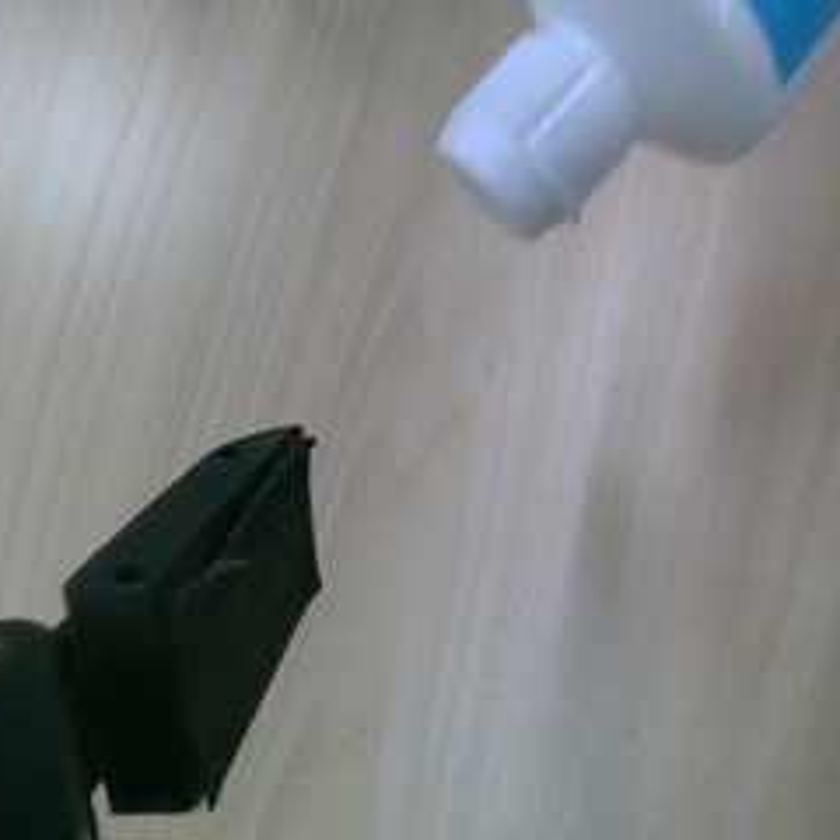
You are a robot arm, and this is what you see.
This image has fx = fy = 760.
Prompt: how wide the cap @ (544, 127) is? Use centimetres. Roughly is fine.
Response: roughly 2 centimetres

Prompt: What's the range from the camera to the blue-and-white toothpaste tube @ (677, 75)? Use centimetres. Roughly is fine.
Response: The depth is 8 centimetres.

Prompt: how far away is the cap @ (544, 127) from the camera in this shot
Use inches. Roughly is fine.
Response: It's about 3 inches away.

